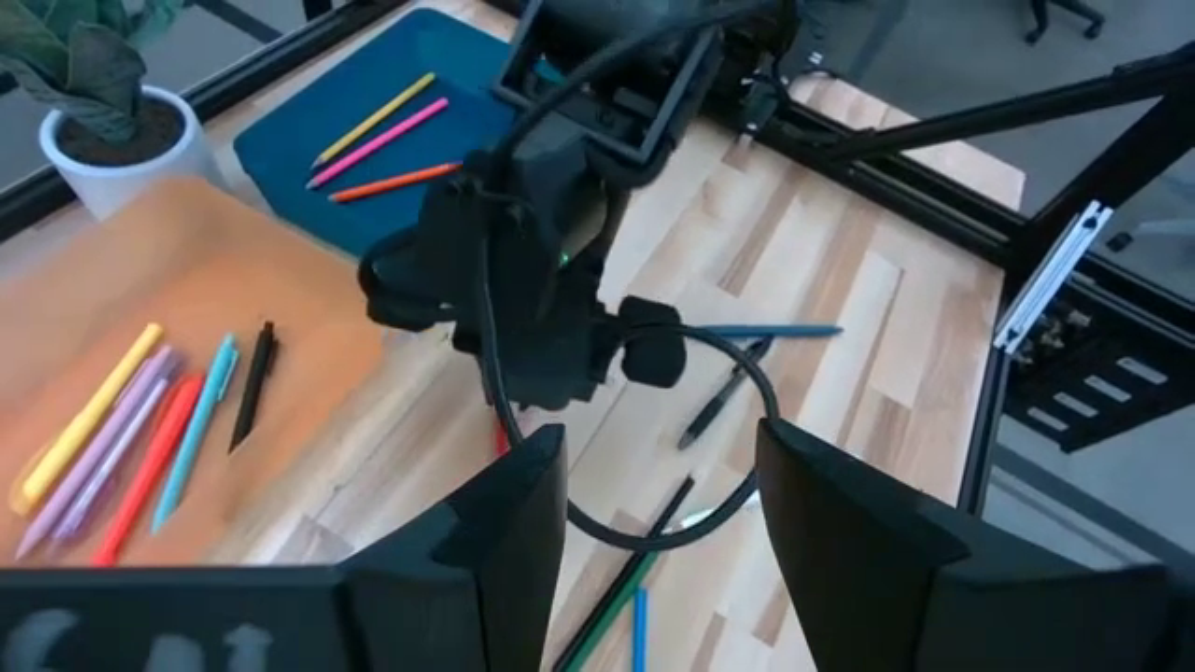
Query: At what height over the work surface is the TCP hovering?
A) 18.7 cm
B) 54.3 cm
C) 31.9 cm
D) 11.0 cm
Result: C
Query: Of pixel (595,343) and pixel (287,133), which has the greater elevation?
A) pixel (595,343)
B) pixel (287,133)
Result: A
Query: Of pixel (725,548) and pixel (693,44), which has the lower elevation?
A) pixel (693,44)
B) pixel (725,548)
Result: B
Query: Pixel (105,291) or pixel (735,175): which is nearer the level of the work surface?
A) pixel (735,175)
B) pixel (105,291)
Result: A
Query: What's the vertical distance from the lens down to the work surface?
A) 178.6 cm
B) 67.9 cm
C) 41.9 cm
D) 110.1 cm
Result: C
